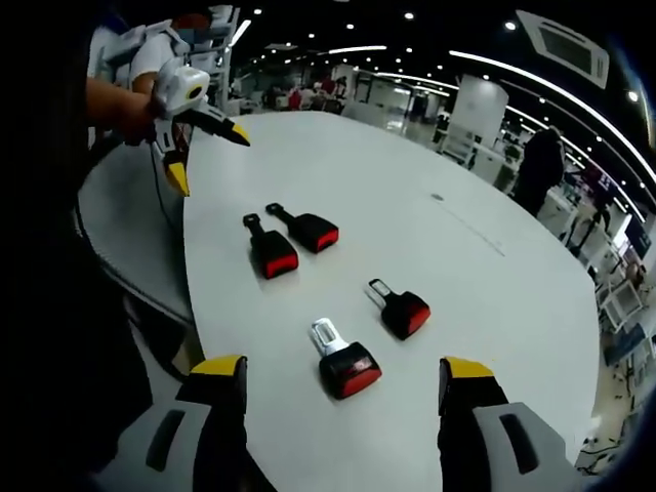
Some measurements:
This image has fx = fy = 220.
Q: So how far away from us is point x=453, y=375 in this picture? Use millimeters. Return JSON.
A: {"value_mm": 77}
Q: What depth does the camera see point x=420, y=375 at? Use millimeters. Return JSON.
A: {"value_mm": 207}
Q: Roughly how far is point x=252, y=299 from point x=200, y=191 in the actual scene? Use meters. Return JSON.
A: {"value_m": 0.349}
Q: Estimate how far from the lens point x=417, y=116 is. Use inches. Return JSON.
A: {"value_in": 163.6}
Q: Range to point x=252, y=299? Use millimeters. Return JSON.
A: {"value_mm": 255}
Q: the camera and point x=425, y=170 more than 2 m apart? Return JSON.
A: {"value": false}
